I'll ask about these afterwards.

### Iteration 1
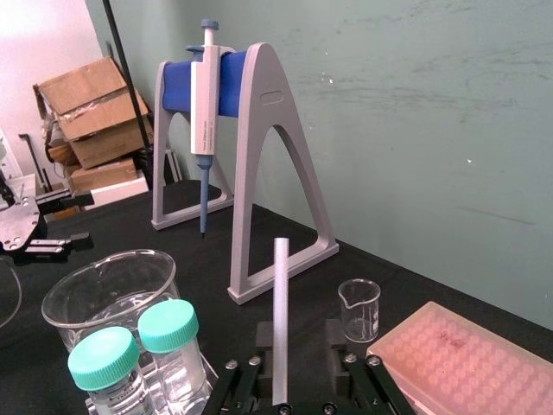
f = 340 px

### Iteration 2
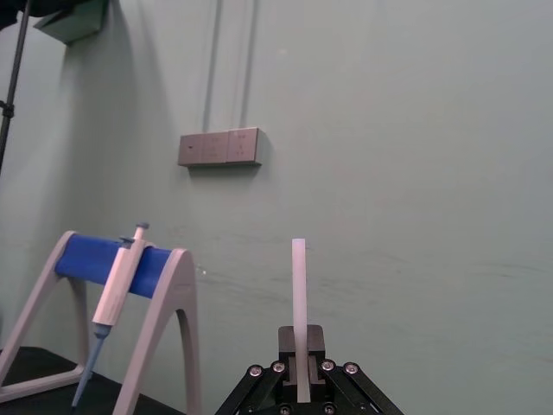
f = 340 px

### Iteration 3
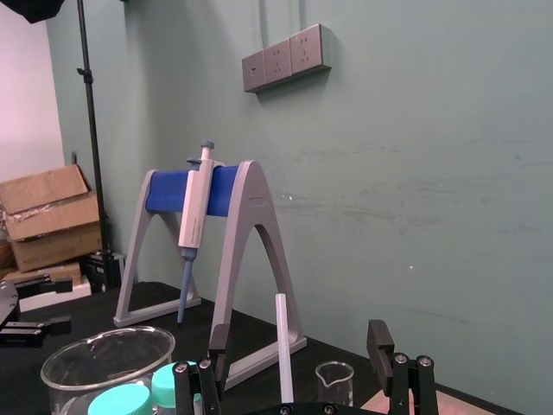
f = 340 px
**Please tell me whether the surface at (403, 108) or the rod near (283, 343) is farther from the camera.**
surface at (403, 108)

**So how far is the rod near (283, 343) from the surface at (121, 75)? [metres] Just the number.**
1.645

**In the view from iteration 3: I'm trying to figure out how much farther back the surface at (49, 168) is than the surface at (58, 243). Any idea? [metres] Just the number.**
0.685

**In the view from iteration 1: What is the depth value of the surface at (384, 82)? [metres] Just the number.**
0.652

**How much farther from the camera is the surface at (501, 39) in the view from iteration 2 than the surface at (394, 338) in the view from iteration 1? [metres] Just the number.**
0.372

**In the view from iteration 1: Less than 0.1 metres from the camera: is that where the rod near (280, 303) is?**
Nope.

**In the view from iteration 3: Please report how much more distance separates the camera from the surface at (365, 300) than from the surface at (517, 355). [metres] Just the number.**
0.195

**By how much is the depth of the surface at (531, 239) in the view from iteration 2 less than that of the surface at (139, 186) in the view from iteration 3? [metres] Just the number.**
0.954

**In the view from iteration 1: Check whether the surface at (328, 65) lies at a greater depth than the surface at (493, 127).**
Yep.

